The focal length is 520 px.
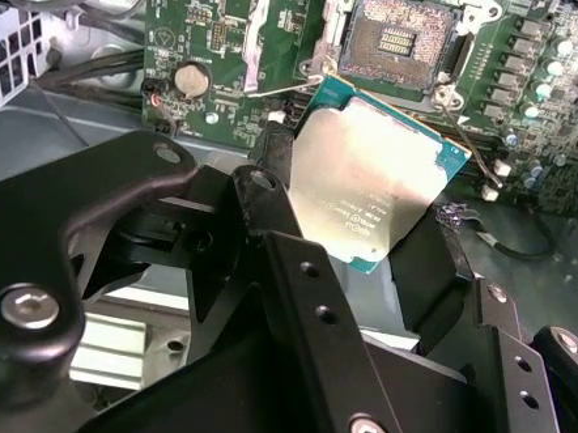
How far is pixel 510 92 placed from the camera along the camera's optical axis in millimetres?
306

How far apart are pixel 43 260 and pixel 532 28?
0.956 feet

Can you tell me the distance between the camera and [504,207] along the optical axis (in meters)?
0.352

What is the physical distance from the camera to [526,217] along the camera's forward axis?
34.6cm

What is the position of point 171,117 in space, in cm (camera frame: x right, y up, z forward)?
(-7.4, 6.4, 33.5)

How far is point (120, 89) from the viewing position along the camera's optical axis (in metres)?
0.345

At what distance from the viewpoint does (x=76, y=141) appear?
12.45 inches

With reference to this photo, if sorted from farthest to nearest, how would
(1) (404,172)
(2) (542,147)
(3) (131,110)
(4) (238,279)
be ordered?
(3) (131,110)
(2) (542,147)
(1) (404,172)
(4) (238,279)

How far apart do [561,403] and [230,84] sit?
0.266 meters

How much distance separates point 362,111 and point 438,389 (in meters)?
0.076

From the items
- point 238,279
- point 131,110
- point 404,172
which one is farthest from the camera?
point 131,110

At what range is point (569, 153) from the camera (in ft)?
1.077

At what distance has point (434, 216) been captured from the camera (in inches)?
5.52

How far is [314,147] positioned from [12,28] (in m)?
0.226

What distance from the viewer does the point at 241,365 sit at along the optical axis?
74mm

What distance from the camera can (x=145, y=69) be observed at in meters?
0.319

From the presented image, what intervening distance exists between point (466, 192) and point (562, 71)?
0.096 metres

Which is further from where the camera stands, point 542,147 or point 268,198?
point 542,147

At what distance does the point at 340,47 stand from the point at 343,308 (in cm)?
24.5

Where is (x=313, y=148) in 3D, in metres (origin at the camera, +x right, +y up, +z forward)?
(0.007, 0.018, 0.139)

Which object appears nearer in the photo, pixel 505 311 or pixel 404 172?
pixel 505 311

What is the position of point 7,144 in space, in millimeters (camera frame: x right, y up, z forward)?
(-160, 41, 301)

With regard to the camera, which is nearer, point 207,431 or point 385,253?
point 207,431
